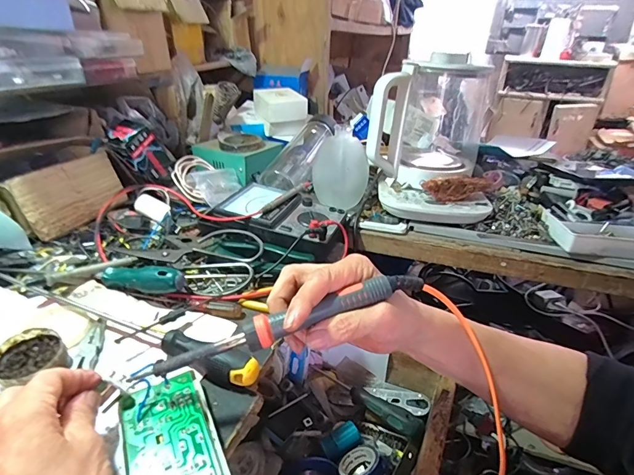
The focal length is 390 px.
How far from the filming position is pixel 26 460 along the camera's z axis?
20.0 cm

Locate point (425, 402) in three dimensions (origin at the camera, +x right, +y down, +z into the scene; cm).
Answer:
(14.2, 21.6, 50.6)

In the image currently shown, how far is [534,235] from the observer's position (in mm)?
540

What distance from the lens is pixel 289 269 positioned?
33.9 centimetres

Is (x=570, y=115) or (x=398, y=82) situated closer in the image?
(x=398, y=82)

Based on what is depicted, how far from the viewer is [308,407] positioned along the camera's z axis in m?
0.514

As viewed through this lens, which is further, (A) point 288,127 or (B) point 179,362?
(A) point 288,127

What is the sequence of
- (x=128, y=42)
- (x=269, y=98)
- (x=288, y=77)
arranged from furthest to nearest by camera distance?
(x=288, y=77) > (x=269, y=98) > (x=128, y=42)

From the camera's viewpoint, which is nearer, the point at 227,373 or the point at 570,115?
the point at 227,373

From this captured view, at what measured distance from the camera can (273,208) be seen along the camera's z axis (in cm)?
53.4

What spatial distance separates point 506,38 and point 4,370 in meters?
2.902

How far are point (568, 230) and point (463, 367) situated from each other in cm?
27.6

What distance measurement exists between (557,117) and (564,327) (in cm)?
216.7

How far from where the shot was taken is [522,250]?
526 mm

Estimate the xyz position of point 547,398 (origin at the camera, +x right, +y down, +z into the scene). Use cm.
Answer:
(20.8, 14.5, 34.8)

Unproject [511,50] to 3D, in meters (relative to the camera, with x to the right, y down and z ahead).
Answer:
(1.234, -1.187, 2.451)

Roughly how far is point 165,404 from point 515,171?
2.051ft

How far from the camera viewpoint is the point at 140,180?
24.76 inches

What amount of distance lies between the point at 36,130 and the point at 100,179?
0.187 metres

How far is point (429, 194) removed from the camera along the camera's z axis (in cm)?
58.5

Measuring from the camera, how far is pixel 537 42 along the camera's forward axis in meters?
2.382

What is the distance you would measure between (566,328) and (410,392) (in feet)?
1.406

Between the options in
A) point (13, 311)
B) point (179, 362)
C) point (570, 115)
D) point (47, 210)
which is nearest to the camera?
point (179, 362)
